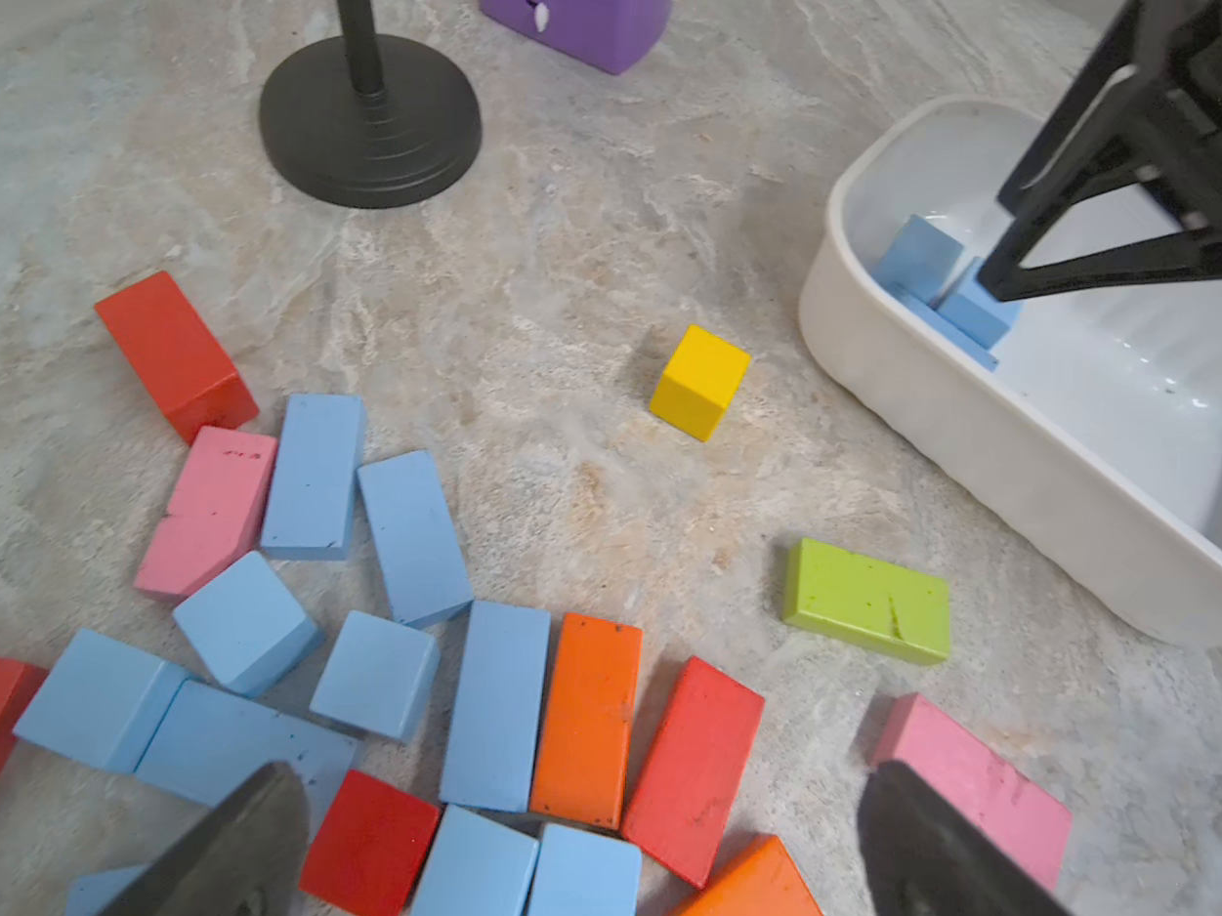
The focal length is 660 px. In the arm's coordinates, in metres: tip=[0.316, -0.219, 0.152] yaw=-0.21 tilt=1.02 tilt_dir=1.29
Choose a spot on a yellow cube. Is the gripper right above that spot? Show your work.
Yellow cube: pixel (702, 381)
Where the gripper would land: (542, 812)
Offset right in the image ≈ 0.059 m
Offset up in the image ≈ 0.139 m
Image right, in the arm's axes = (cos(yaw), sin(yaw)) = (cos(-0.21), sin(-0.21)) = (0.978, -0.208)
Image up, in the arm's axes = (-sin(yaw), cos(yaw)) = (0.208, 0.978)
Move = offset right × image right + offset up × image up = 0.059 × (0.978, -0.208) + 0.139 × (0.208, 0.978) = (0.087, 0.124) m
Target = tip + move = (0.316, -0.219) + (0.087, 0.124) = (0.403, -0.095) m
Length of the move = √(0.087² + 0.124²) = 0.151 m
Lined up (within 0.02 m)? 0.151 ≥ 0.02, so no
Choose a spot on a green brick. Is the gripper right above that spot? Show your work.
Green brick: pixel (865, 601)
Where the gripper would land: (542, 812)
Offset right in the image ≈ 0.117 m
Offset up in the image ≈ 0.063 m
Image right, in the arm's axes = (cos(yaw), sin(yaw)) = (cos(-0.21), sin(-0.21)) = (0.978, -0.208)
Image up, in the arm's axes = (-sin(yaw), cos(yaw)) = (0.208, 0.978)
Move = offset right × image right + offset up × image up = 0.117 × (0.978, -0.208) + 0.063 × (0.208, 0.978) = (0.128, 0.037) m
Target = tip + move = (0.316, -0.219) + (0.128, 0.037) = (0.444, -0.182) m
Length of the move = √(0.128² + 0.037²) = 0.133 m
Lined up (within 0.02 m)? 0.133 ≥ 0.02, so no
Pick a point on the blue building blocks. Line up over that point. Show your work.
Blue building blocks: pixel (412, 537)
Where the gripper would land: (542, 812)
Offset right in the image ≈ -0.049 m
Offset up in the image ≈ 0.080 m
Image right, in the arm's axes = (cos(yaw), sin(yaw)) = (cos(-0.21), sin(-0.21)) = (0.978, -0.208)
Image up, in the arm's axes = (-sin(yaw), cos(yaw)) = (0.208, 0.978)
Move = offset right × image right + offset up × image up = -0.049 × (0.978, -0.208) + 0.080 × (0.208, 0.978) = (-0.031, 0.088) m
Target = tip + move = (0.316, -0.219) + (-0.031, 0.088) = (0.285, -0.131) m
Length of the move = √((-0.031)² + 0.088²) = 0.093 m
Lined up before the move (within 0.02 m)? 0.093 ≥ 0.02, so no
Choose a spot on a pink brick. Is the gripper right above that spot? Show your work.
Pink brick: pixel (203, 506)
Where the gripper would land: (542, 812)
Offset right in the image ≈ -0.121 m
Offset up in the image ≈ 0.088 m
Image right, in the arm's axes = (cos(yaw), sin(yaw)) = (cos(-0.21), sin(-0.21)) = (0.978, -0.208)
Image up, in the arm's axes = (-sin(yaw), cos(yaw)) = (0.208, 0.978)
Move = offset right × image right + offset up × image up = -0.121 × (0.978, -0.208) + 0.088 × (0.208, 0.978) = (-0.100, 0.111) m
Target = tip + move = (0.316, -0.219) + (-0.100, 0.111) = (0.216, -0.108) m
Length of the move = √((-0.100)² + 0.111²) = 0.149 m
Lined up (within 0.02 m)? 0.149 ≥ 0.02, so no
